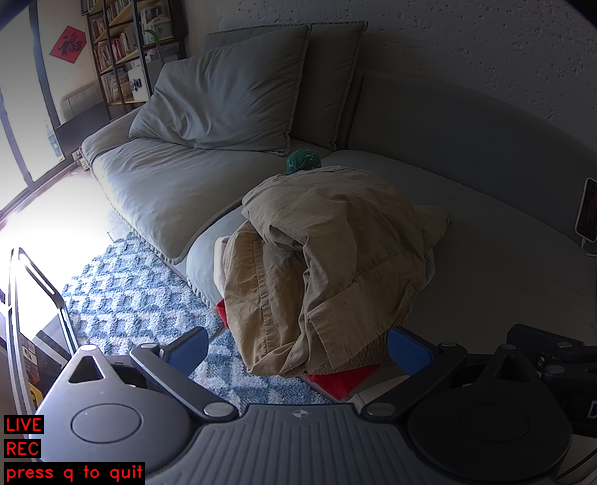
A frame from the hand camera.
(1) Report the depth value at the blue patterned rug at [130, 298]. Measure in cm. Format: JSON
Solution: {"estimate_cm": 87.6}
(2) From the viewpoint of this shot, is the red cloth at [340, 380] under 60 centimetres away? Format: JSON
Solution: {"estimate": true}
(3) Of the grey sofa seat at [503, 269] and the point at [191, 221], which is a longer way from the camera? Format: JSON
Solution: {"estimate": "point at [191, 221]"}
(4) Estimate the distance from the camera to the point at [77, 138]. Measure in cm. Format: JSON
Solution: {"estimate_cm": 179.7}
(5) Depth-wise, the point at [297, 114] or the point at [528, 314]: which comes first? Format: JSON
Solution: {"estimate": "point at [528, 314]"}
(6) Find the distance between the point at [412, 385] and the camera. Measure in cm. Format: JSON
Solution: {"estimate_cm": 6.9}
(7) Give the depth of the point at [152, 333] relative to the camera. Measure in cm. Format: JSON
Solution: {"estimate_cm": 77.5}
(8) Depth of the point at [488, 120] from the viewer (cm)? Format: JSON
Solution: {"estimate_cm": 55.0}
